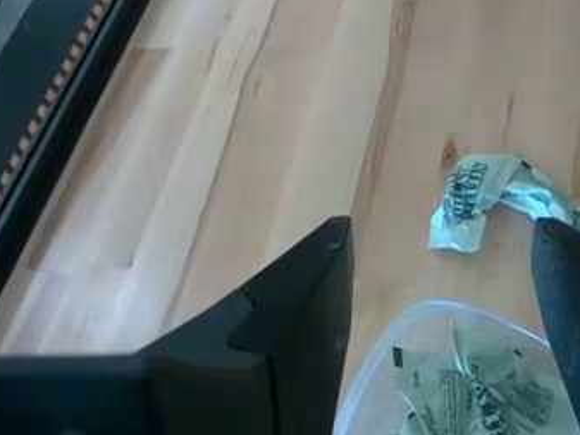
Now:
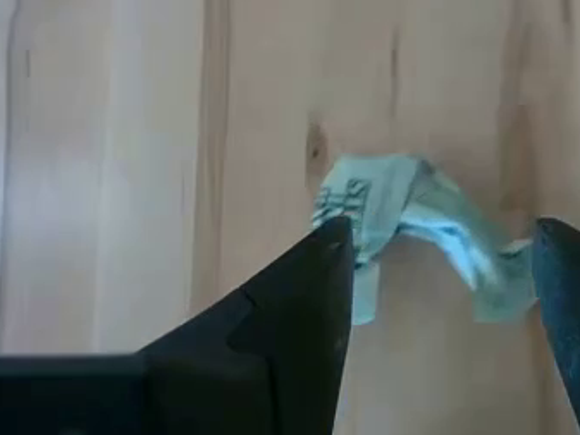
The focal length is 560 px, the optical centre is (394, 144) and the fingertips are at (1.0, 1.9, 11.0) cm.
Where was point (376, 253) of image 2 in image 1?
[486, 209]
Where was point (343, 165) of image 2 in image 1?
[470, 157]
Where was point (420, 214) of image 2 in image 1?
[520, 186]
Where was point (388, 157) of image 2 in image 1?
[501, 154]
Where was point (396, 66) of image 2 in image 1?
[511, 108]
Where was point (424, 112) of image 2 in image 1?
[526, 137]
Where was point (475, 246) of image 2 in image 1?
[555, 205]
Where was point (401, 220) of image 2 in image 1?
[506, 190]
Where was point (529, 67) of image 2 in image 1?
out of view
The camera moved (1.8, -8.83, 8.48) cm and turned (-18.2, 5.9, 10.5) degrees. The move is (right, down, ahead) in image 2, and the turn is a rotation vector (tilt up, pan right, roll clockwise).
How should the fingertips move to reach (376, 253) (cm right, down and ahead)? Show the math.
Same point in image 1: (486, 209)
Lens distortion: small
Without the rotation = (486, 209) rotated by (18.2, -5.9, -10.5) degrees = (422, 18)
Shift in y = 18 - 253 = -235 px
Pixels from centre = 18 - 144 = -126 px
Depth = (focal length * move down - pixels from centre * move ahead) / shift = (560 * (-8.83) - (-126) * 8.48) / (-235) = (-4944.8 - (-1068.48)) / (-235) = -3876.32 / (-235) = 16.5 cm
Right of the camera = (x - centre x) * depth / focal length = (376 - 394) * 16.5 / 560 = -0.5 cm
Down from the camera = (y - centre y) * depth / focal length = (253 - 144) * 16.5 / 560 = 3.2 cm
From the fingertips = (right, down, depth) - fingertips = (-0.5, 3.2, 16.5) - (1.0, 1.9, 11.0) = (-1.5, 1.3, 5.5) cm
Between the fingers? no
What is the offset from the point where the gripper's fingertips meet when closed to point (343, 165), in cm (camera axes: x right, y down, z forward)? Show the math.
Same point in image 1: (470, 157)
Lens distortion: small
Without the rotation = (470, 157) rotated by (18.2, -5.9, -10.5) degrees = (398, -34)
Shift in y = -34 - 165 = -199 px
Pixels from centre = -34 - 144 = -178 px
Depth = (focal length * move down - pixels from centre * move ahead) / shift = (560 * (-8.83) - (-178) * 8.48) / (-199) = (-4944.8 - (-1509.44)) / (-199) = -3435.36 / (-199) = 17.3 cm
Right of the camera = (x - centre x) * depth / focal length = (343 - 394) * 17.3 / 560 = -1.6 cm
Down from the camera = (y - centre y) * depth / focal length = (165 - 144) * 17.3 / 560 = 0.6 cm
From the fingertips = (right, down, depth) - fingertips = (-1.6, 0.6, 17.3) - (1.0, 1.9, 11.0) = (-2.6, -1.3, 6.3) cm
Between the fingers? no
